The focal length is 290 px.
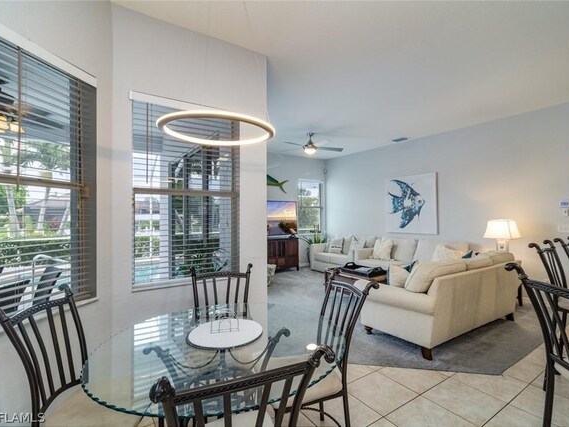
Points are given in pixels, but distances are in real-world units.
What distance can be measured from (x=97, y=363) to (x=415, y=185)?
6.14 meters

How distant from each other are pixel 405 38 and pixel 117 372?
335cm

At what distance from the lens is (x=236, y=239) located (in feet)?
9.21

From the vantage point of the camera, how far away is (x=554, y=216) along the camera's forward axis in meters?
4.21

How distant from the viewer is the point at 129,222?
2.32 meters

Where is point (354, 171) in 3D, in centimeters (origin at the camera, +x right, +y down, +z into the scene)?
(188, -112, 756)

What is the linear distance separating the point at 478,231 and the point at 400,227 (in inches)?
62.7

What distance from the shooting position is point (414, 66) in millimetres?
3160

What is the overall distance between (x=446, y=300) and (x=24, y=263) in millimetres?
3281

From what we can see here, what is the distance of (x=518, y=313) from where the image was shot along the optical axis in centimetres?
384

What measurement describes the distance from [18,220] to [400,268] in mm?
3229

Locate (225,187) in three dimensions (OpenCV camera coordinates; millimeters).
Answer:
(-565, -251, 2787)

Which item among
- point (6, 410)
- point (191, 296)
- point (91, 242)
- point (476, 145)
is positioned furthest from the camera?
point (476, 145)

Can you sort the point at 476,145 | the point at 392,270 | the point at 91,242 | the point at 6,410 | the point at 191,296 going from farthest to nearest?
the point at 476,145 > the point at 392,270 > the point at 191,296 > the point at 91,242 > the point at 6,410

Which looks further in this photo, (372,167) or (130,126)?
(372,167)

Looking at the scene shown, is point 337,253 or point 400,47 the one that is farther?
point 337,253

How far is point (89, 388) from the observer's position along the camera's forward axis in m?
1.28

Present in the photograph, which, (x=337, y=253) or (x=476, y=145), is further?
(x=337, y=253)

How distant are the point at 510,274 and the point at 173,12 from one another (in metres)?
4.60

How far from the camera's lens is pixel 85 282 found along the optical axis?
83.2 inches

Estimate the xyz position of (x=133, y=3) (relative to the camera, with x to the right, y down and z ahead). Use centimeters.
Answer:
(-118, -164, 228)

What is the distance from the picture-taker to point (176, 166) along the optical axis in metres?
2.58

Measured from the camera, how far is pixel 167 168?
2529 mm
